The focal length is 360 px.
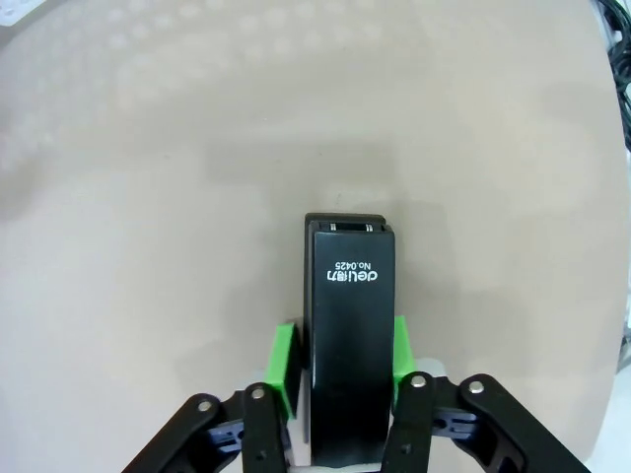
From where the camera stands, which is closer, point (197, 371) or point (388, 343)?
point (388, 343)

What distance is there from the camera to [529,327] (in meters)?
0.17

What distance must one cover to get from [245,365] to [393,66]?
0.496 ft

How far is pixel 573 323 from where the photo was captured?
0.17 metres

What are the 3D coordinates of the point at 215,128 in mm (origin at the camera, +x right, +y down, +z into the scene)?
(-42, -47, 138)

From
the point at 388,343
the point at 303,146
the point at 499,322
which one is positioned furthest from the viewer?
the point at 499,322

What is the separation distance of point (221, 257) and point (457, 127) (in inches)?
4.60

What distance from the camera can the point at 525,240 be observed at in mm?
153

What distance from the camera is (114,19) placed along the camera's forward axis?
0.404ft

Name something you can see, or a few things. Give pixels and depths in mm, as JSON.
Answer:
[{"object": "black desk stapler", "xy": [347, 286], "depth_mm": 116}]

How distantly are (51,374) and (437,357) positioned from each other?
22.4 centimetres

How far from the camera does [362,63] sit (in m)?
0.13

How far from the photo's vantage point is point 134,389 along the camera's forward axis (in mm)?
167

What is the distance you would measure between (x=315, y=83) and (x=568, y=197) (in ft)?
0.44

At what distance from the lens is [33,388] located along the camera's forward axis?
16.8 cm

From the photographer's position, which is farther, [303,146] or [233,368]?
[233,368]

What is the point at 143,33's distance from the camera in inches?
4.97

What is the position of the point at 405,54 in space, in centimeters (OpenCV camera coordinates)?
(3.7, -7.9, 13.3)
